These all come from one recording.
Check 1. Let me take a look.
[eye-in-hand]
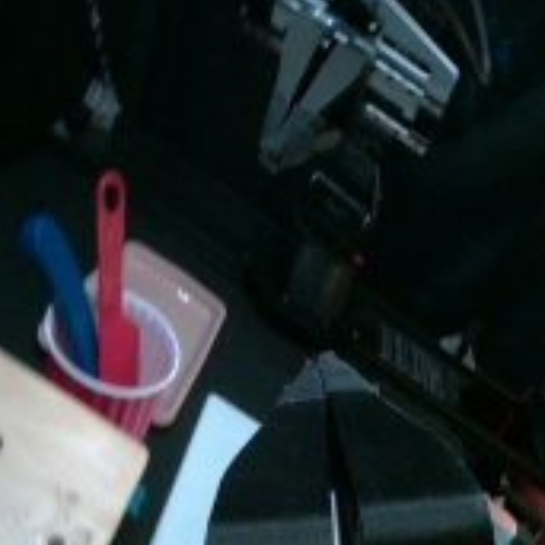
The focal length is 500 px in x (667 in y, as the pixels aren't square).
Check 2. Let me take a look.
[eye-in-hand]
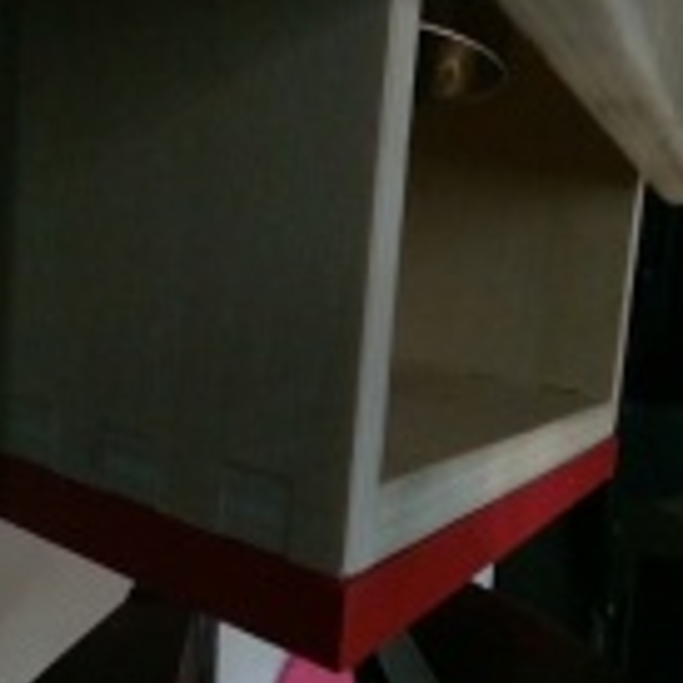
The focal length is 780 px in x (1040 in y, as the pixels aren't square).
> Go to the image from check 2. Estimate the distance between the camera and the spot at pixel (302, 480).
Roughly 7.0 centimeters from the viewpoint.
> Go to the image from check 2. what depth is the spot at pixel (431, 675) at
8.6 centimeters, roughly.
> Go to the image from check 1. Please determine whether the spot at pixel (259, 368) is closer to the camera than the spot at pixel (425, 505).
no
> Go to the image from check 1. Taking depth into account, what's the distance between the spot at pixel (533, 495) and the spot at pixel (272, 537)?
About 67.3 centimeters.
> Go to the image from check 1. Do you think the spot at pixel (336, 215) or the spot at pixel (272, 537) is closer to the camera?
The nearer one is the spot at pixel (272, 537).
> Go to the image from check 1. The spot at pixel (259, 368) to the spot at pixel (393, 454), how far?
About 45.3 centimeters, straight-line.
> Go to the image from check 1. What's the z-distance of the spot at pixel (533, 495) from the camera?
Estimated at 61.8 centimeters.
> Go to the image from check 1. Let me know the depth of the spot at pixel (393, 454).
Close to 8.7 centimeters.
